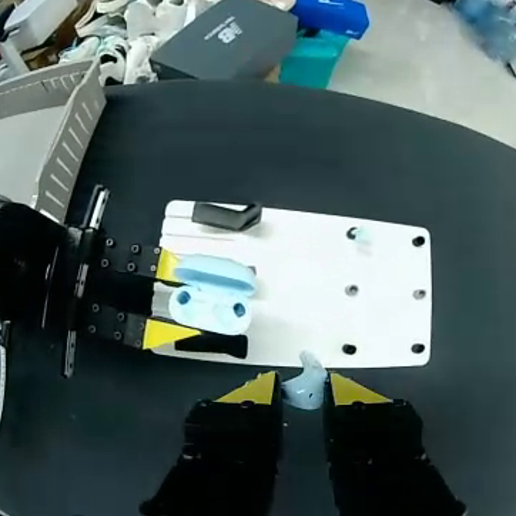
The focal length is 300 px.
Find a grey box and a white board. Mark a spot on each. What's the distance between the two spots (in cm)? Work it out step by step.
Grey box: at (243, 37), depth: about 52.4 cm
White board: at (308, 308), depth: about 29.6 cm
Difference across the image: about 56.1 cm
Depth difference = 52.4 - 29.6 = 22.8 cm
Straight-line distance = sqrt(difference across the image^2 + depth difference^2) = sqrt(56.1^2 + 22.8^2) = 60.6 cm
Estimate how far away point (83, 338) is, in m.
0.26
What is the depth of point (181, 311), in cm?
16.2
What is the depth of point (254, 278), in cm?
16.5
